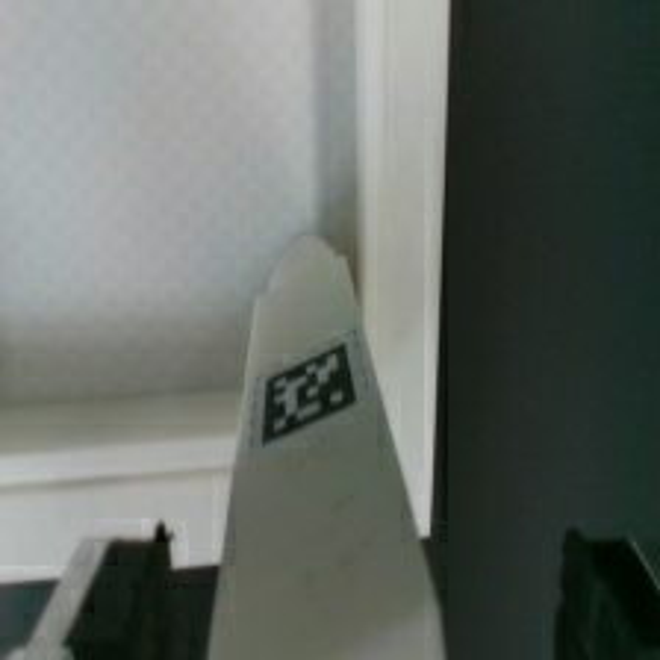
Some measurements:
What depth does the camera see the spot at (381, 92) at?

0.150 meters

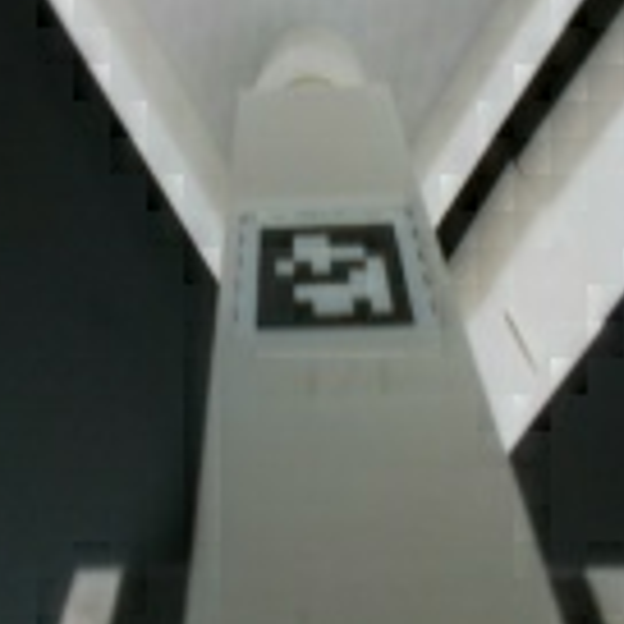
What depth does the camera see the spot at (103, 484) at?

0.212 meters

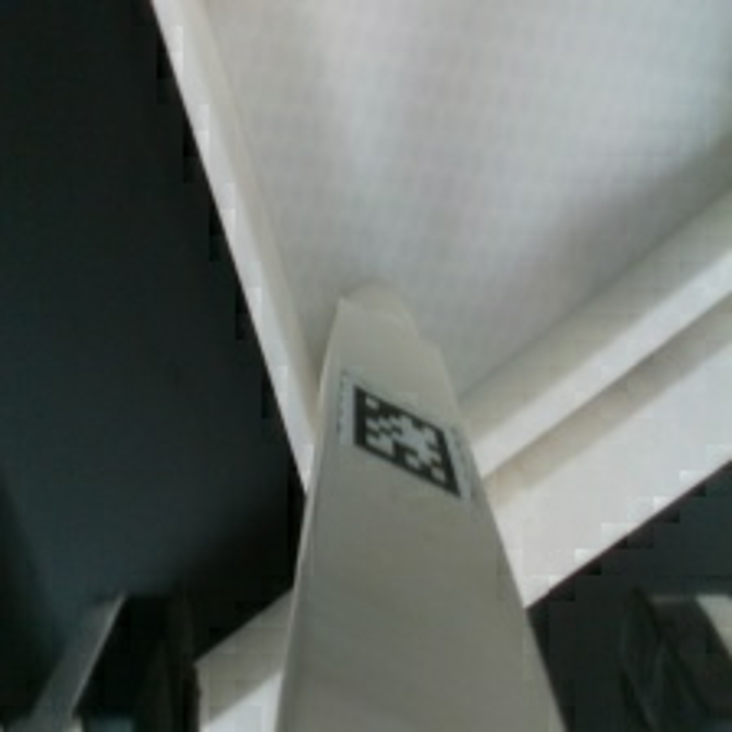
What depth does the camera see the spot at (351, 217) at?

0.166 meters

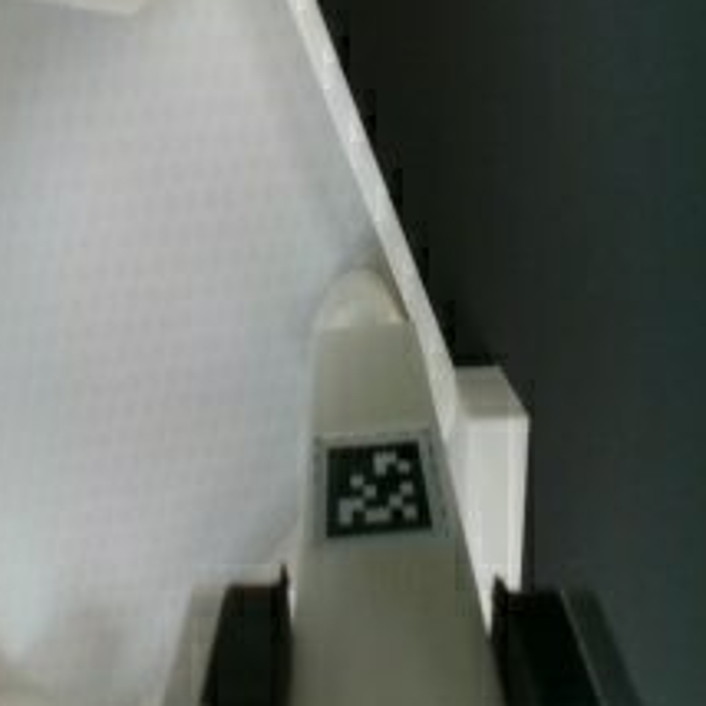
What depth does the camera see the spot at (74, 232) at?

0.185 meters

